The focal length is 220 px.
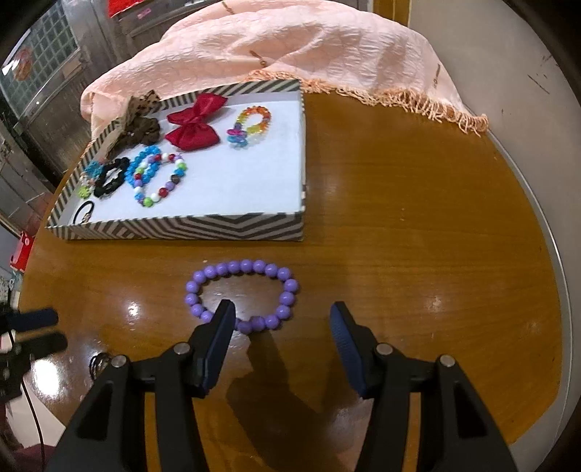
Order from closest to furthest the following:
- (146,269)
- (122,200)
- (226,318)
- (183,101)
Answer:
(226,318)
(146,269)
(122,200)
(183,101)

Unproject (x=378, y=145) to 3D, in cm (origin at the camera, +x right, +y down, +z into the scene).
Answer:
(10.6, -11.2, 20.7)

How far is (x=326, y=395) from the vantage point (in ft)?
0.38

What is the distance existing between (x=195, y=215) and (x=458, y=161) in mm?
294

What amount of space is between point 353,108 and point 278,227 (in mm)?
224

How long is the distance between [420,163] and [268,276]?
199mm

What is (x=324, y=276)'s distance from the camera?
0.15m

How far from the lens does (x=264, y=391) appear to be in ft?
0.39

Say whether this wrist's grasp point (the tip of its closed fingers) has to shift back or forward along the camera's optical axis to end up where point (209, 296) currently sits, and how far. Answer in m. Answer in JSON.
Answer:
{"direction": "forward", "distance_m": 0.021}

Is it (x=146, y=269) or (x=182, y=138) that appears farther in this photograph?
(x=182, y=138)

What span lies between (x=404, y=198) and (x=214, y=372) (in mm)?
192

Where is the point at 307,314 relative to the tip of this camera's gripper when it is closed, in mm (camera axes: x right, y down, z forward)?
(16, 7, 10)

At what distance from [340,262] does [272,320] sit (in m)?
0.06

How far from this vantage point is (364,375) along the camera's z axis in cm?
6.6

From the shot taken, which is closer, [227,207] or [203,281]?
[203,281]

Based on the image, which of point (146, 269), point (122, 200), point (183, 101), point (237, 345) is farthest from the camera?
point (183, 101)

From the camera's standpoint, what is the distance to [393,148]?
205 millimetres

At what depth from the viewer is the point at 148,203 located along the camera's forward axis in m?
0.19

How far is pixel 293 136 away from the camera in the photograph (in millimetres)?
220

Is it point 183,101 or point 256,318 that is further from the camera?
point 183,101

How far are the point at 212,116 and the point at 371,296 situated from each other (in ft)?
0.95

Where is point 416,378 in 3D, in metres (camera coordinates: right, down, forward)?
(0.051, 0.049, 0.061)

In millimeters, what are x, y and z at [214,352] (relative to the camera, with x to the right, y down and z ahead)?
(-27, 41, 79)

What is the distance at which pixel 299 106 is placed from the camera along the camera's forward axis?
0.25 m

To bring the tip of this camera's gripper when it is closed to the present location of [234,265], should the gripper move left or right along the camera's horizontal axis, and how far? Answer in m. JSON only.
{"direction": "left", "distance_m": 0.034}

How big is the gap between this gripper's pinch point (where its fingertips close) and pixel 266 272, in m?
0.03

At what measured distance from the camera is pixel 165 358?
6.7 centimetres
